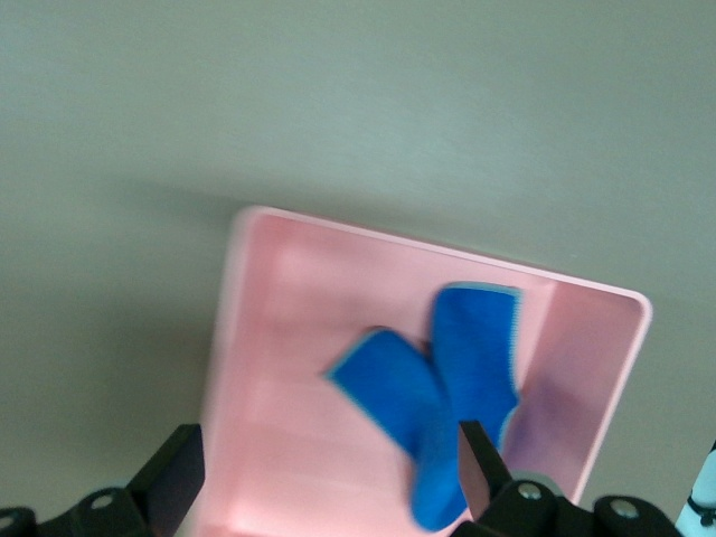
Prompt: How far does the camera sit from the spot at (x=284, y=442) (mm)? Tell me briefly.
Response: 372 millimetres, roughly.

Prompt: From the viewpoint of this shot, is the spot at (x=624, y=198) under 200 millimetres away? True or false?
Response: false

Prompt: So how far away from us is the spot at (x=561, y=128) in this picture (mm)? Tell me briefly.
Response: 317 millimetres.

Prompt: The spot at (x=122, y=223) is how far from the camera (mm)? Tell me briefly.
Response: Approximately 333 millimetres.

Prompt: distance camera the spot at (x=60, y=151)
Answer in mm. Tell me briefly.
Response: 322 millimetres from the camera.

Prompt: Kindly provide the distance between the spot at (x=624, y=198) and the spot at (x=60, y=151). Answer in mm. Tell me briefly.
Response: About 428 millimetres apart.

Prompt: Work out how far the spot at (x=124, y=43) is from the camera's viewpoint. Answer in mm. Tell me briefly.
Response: It's 306 millimetres away.

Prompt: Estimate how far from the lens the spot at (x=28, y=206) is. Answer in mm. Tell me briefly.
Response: Looks like 331 millimetres.

